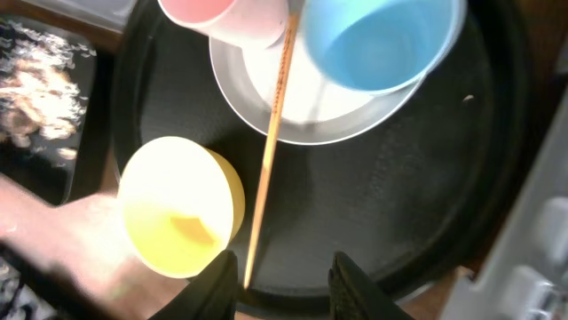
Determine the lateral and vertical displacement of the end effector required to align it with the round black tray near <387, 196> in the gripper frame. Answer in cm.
The alignment correction needed for the round black tray near <387, 196> in the end effector's frame is 8.5 centimetres right and 5.2 centimetres down.
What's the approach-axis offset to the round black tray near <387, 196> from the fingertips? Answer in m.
I'd say 0.127 metres.
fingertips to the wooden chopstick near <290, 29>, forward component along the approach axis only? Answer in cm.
Approximately 17.4 centimetres.
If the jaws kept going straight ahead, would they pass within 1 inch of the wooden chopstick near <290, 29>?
no
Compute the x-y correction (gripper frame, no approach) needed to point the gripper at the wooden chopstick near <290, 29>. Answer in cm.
To line the gripper up with the wooden chopstick near <290, 29> in its own frame, it should move 0.6 centimetres right and 7.0 centimetres up.
